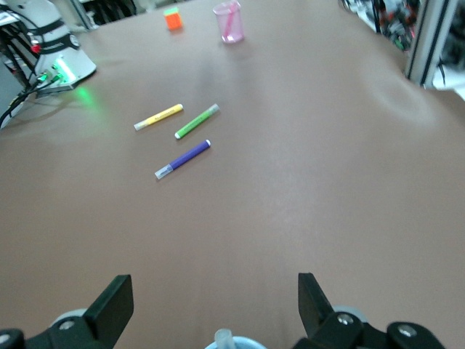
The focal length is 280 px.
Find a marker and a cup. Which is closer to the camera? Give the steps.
Marker: pixel (204, 145), depth ≈ 59.3 cm
Cup: pixel (227, 11), depth ≈ 88.1 cm
Comparison: 59.3 < 88.1
Closer: marker
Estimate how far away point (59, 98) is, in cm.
96.5
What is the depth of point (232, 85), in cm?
75.8
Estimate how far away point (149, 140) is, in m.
0.668
